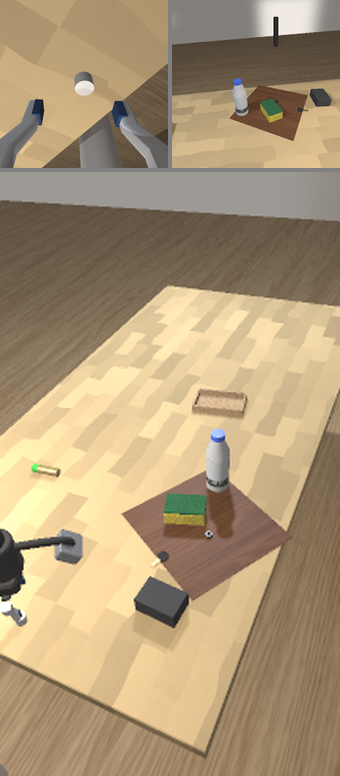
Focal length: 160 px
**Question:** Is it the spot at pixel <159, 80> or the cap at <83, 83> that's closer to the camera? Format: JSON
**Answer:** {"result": "cap at <83, 83>"}

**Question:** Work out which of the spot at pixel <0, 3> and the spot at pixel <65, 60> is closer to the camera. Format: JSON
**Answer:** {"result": "spot at pixel <0, 3>"}

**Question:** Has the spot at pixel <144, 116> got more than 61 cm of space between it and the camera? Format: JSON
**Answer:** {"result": true}

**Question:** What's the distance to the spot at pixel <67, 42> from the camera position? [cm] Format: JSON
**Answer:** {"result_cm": 16.4}

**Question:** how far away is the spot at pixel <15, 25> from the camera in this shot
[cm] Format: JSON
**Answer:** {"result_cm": 14.9}

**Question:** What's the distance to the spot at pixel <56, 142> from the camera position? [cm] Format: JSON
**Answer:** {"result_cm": 27.1}

